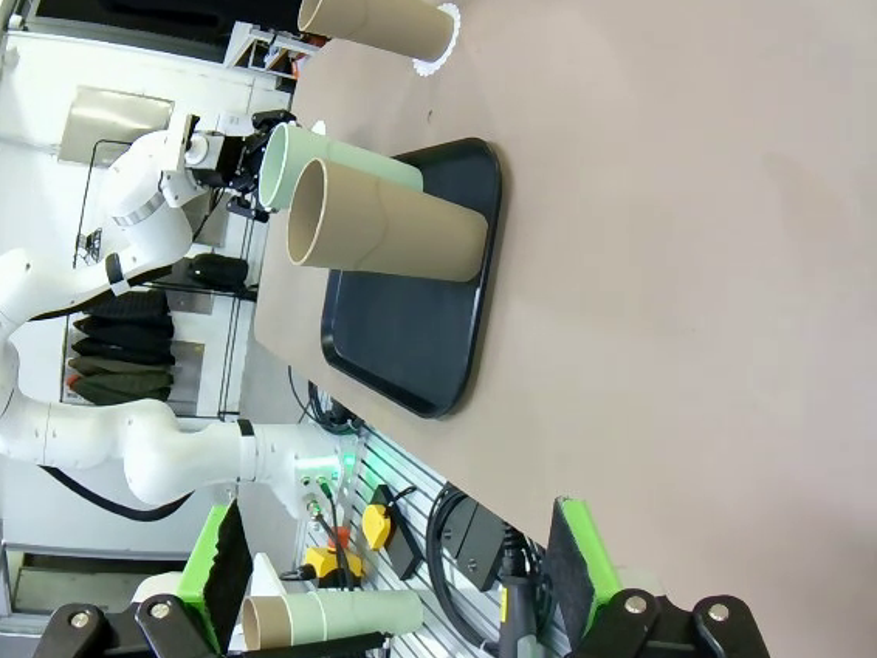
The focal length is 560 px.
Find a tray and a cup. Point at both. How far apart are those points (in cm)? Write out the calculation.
Tray: at (400, 333), depth ≈ 59.7 cm
Cup: at (355, 220), depth ≈ 40.2 cm
Offset in the image plane ≈ 8.4 cm
Depth offset = 59.7 − 40.2 = 19.5 cm
Distance = √(offset in the image plane² + depth offset²) = √(8.4² + 19.5²) = 21.2 cm
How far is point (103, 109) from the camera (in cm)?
351.5
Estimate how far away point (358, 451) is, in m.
0.976
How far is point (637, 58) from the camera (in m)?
0.332
